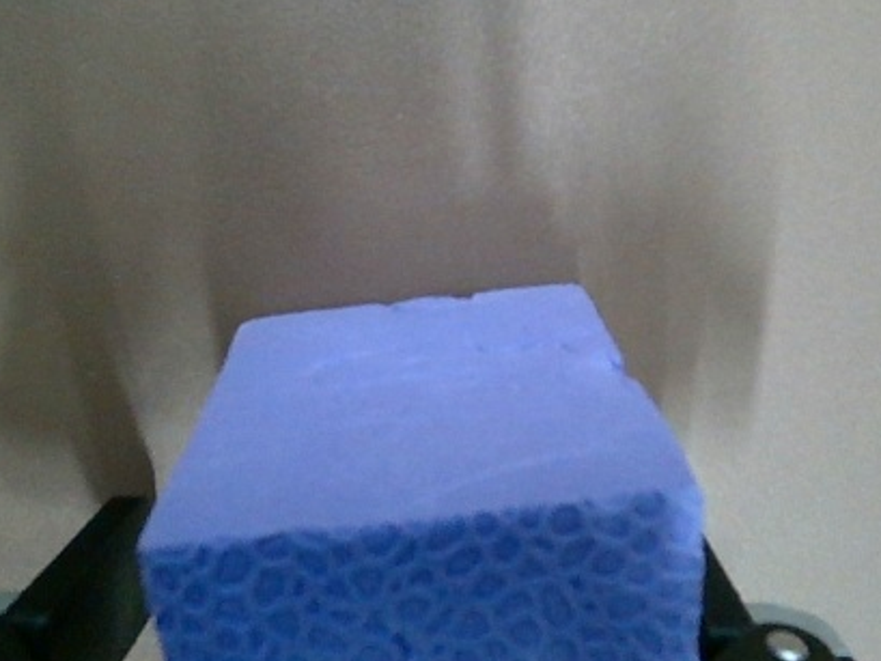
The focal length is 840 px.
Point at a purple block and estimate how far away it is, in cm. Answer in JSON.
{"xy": [427, 524], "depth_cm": 8.6}
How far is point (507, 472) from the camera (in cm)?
9.2
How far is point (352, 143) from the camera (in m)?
0.133
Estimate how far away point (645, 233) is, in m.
0.141
